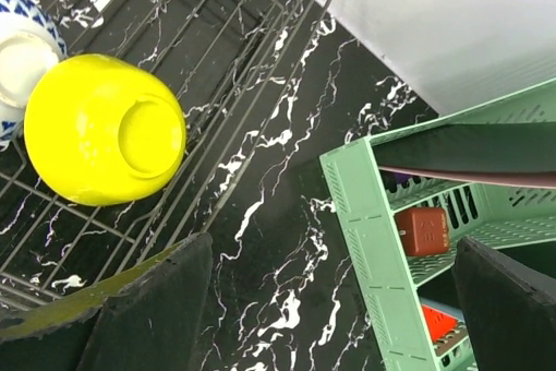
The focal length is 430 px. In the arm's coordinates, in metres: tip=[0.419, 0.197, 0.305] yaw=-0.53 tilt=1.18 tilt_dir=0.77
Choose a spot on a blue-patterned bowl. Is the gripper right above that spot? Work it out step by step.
Blue-patterned bowl: at (22, 45)
Going straight down, the gripper lands at: (159, 275)
Error right in the image ≈ -0.116 m
Error up in the image ≈ 0.138 m
Image right, in the arm's axes = (cos(yaw), sin(yaw)) = (cos(-0.53), sin(-0.53)) = (0.863, -0.506)
Image up, in the arm's axes = (-sin(yaw), cos(yaw)) = (0.506, 0.863)
Move = error right × image right + error up × image up = -0.116 × (0.863, -0.506) + 0.138 × (0.506, 0.863) = (-0.030, 0.178) m
New position = tip + move = (0.419, 0.197) + (-0.030, 0.178) = (0.389, 0.375) m
Length of the move = √((-0.030)² + 0.178²) = 0.181 m
Lined up (within 0.02 m)? 0.181 ≥ 0.02, so no
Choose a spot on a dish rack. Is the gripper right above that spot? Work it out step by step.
Dish rack: at (184, 1)
Going straight down, the gripper lands at: (159, 275)
Error right in the image ≈ 0.001 m
Error up in the image ≈ 0.280 m
Image right, in the arm's axes = (cos(yaw), sin(yaw)) = (cos(-0.53), sin(-0.53)) = (0.863, -0.506)
Image up, in the arm's axes = (-sin(yaw), cos(yaw)) = (0.506, 0.863)
Move = error right × image right + error up × image up = 0.001 × (0.863, -0.506) + 0.280 × (0.506, 0.863) = (0.143, 0.241) m
New position = tip + move = (0.419, 0.197) + (0.143, 0.241) = (0.562, 0.438) m
Length of the move = √(0.143² + 0.241²) = 0.280 m
Lined up (within 0.02 m)? 0.280 ≥ 0.02, so no
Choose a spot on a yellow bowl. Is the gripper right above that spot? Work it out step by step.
Yellow bowl: at (105, 127)
Going straight down, the gripper lands at: (159, 275)
Error right in the image ≈ -0.064 m
Error up in the image ≈ 0.090 m
Image right, in the arm's axes = (cos(yaw), sin(yaw)) = (cos(-0.53), sin(-0.53)) = (0.863, -0.506)
Image up, in the arm's axes = (-sin(yaw), cos(yaw)) = (0.506, 0.863)
Move = error right × image right + error up × image up = -0.064 × (0.863, -0.506) + 0.090 × (0.506, 0.863) = (-0.010, 0.110) m
New position = tip + move = (0.419, 0.197) + (-0.010, 0.110) = (0.409, 0.307) m
Length of the move = √((-0.010)² + 0.110²) = 0.110 m
Lined up (within 0.02 m)? 0.110 ≥ 0.02, so no
